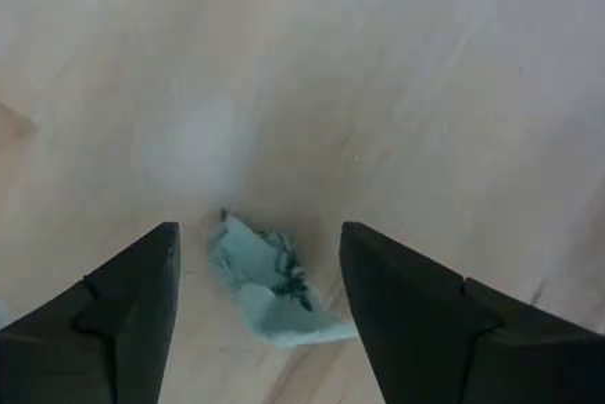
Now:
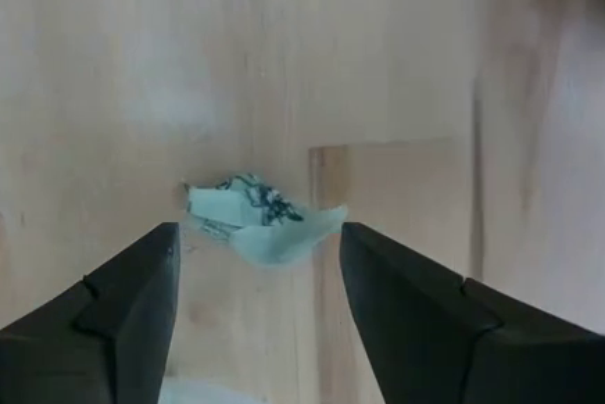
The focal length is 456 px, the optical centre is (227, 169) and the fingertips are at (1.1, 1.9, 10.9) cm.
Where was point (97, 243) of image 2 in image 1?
[102, 216]
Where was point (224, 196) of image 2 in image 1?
[256, 243]
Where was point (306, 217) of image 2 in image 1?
[315, 309]
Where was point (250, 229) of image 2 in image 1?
[260, 290]
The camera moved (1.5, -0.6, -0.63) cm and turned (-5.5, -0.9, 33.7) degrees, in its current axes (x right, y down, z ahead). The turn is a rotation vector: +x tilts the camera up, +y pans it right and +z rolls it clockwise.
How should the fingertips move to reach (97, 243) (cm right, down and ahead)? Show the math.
Same point in image 1: (102, 216)
Lens distortion: small
Without the rotation = (102, 216) rotated by (5.5, 0.9, -33.7) degrees = (145, 233)
Disparity in x = 145 - 97 = 48 px
Pixels from centre = 145 - 227 = -82 px
Depth = (focal length * move right - pixels from centre * move ahead) / disparity = (456 * 1.5 - (-82) * (-0.63)) / 48 = (684 - 51.66) / 48 = 632.34 / 48 = 13.2 cm
Right of the camera = (x - centre x) * depth / focal length = (97 - 227) * 13.2 / 456 = -3.8 cm
Down from the camera = (y - centre y) * depth / focal length = (243 - 169) * 13.2 / 456 = 2.1 cm
Offset = (right, down, depth) - fingertips = (-3.8, 2.1, 13.2) - (1.1, 1.9, 10.9) = (-4.9, 0.2, 2.3) cm
Between the fingers? no
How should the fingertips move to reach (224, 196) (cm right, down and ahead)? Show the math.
Same point in image 1: (256, 243)
Lens distortion: small
Without the rotation = (256, 243) rotated by (5.5, 0.9, -33.7) degrees = (286, 171)
Disparity in x = 286 - 224 = 62 px
Pixels from centre = 286 - 227 = 59 px
Depth = (focal length * move right - pixels from centre * move ahead) / disparity = (456 * 1.5 - 59 * (-0.63)) / 62 = (684 - (-37.17)) / 62 = 721.17 / 62 = 11.6 cm
Right of the camera = (x - centre x) * depth / focal length = (224 - 227) * 11.6 / 456 = -0.1 cm
Down from the camera = (y - centre y) * depth / focal length = (196 - 169) * 11.6 / 456 = 0.7 cm
Offset = (right, down, depth) - fingertips = (-0.1, 0.7, 11.6) - (1.1, 1.9, 10.9) = (-1.2, -1.2, 0.7) cm
Between the fingers? maybe
